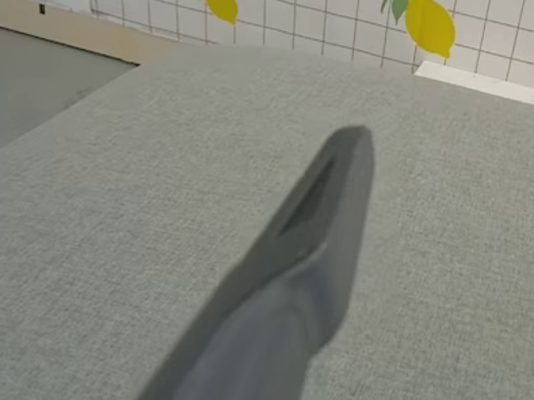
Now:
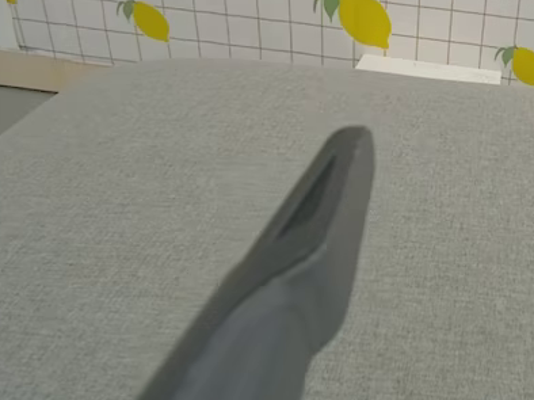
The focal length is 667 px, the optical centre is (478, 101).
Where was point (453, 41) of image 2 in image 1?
[515, 58]
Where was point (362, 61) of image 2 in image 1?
[422, 67]
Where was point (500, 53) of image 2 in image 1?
out of view
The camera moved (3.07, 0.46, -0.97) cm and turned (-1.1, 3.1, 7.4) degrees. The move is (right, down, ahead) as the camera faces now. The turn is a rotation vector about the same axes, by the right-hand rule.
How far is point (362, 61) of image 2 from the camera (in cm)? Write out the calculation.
Same point in image 1: (422, 67)
Lens distortion: small
With the camera's turn undone = (422, 67) rotated by (1.1, -3.1, -7.4) degrees = (381, 64)
Shift in x = 381 - 362 = 19 px
Pixels from centre = 381 - 478 = -97 px
Depth = (focal length · move right - pixels from centre · move ahead) / shift = (667 · 3.07 - (-97) · (-0.97)) / 19 = (2047.69 - 94.09) / 19 = 1953.6 / 19 = 102.8 cm
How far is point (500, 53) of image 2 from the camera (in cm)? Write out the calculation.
Same point in image 1: out of view, so can't triangulate
Depth by eye ≈ 103.5 cm
